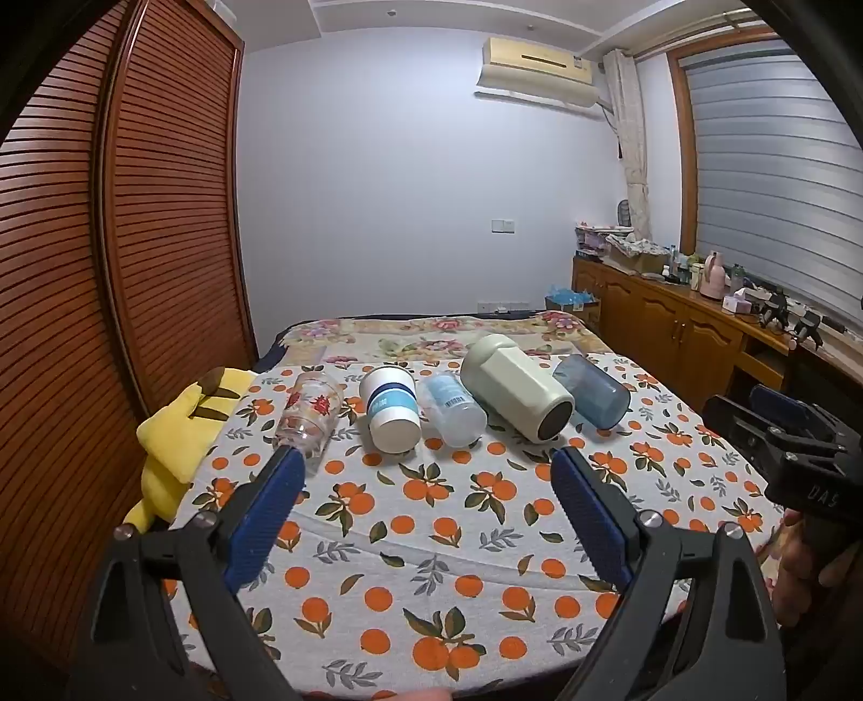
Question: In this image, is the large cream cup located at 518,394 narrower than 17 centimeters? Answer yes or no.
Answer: yes

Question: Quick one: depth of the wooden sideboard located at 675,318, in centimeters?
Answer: That's 133.5 centimeters.

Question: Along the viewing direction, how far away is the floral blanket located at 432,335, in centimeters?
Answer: The floral blanket located at 432,335 sits about 140.3 centimeters away.

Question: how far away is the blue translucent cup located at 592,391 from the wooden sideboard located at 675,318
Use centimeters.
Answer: Around 144.1 centimeters.

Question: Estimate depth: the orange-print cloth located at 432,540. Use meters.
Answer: About 0.247 meters from the camera.

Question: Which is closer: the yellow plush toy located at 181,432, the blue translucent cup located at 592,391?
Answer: Going with the blue translucent cup.

